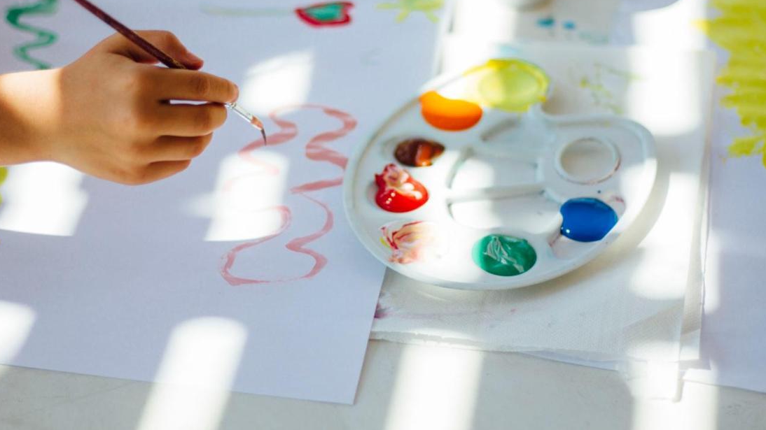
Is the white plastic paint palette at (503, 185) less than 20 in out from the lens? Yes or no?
No
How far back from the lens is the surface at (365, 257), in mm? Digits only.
802
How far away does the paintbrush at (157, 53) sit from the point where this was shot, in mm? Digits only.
764
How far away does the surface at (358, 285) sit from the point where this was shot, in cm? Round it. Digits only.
79
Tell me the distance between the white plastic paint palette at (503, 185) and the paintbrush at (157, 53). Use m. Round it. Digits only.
0.20
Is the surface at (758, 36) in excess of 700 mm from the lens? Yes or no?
Yes
